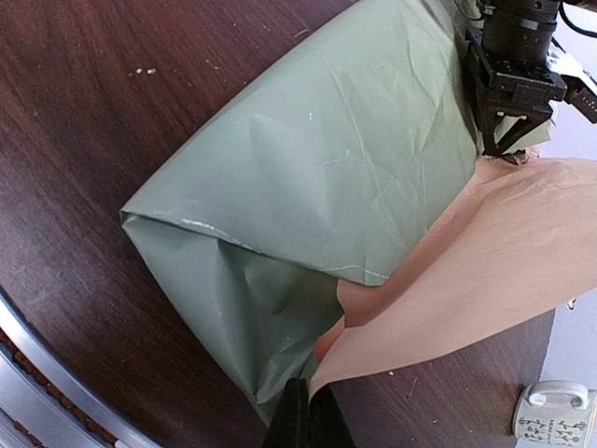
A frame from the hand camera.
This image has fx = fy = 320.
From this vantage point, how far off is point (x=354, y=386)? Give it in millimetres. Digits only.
185
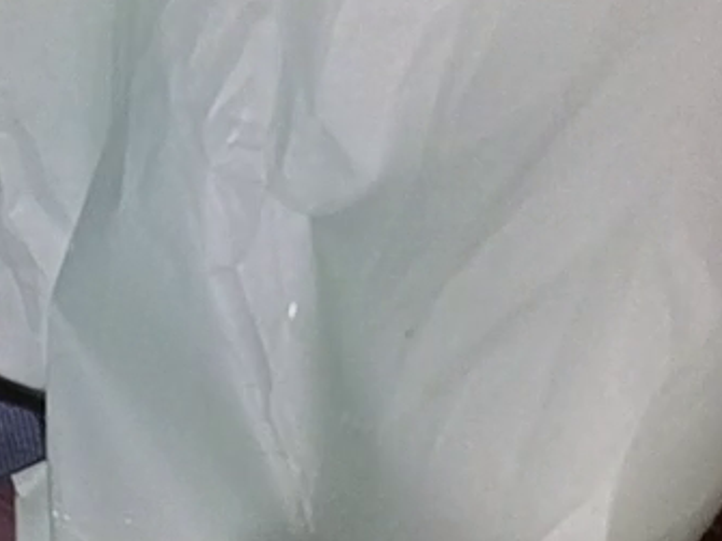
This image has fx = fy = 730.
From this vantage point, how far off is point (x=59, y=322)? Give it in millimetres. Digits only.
174
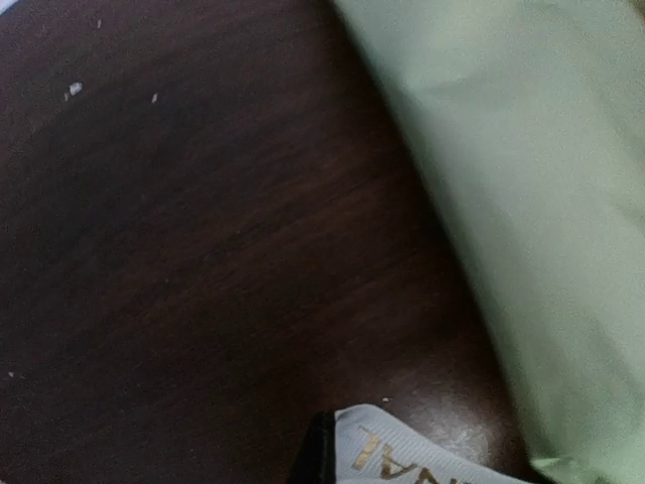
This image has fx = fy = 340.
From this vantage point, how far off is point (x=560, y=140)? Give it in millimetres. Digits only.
122
